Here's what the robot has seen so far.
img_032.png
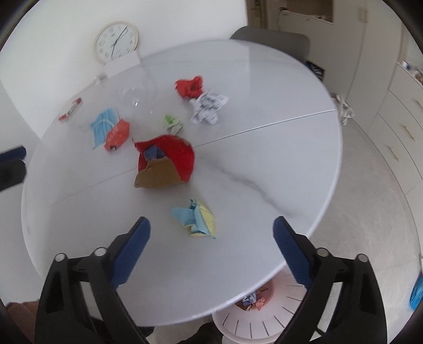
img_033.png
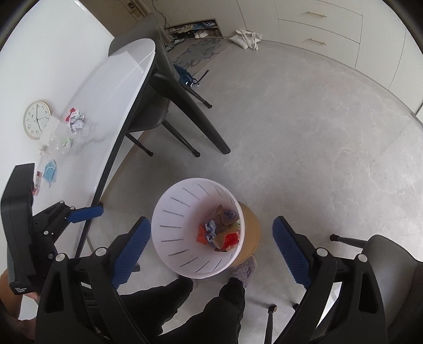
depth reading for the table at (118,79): 14.1 inches
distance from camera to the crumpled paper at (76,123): 13.0 inches
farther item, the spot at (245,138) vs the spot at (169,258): the spot at (245,138)
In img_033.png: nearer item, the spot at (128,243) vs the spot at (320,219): the spot at (128,243)
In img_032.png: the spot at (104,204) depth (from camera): 9.4 inches
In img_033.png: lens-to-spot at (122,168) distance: 53.1 inches
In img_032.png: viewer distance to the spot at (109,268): 2.5 inches
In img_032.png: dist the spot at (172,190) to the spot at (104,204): 5.2 inches
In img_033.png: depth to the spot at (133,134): 51.7 inches
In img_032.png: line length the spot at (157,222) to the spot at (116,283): 6.0 inches
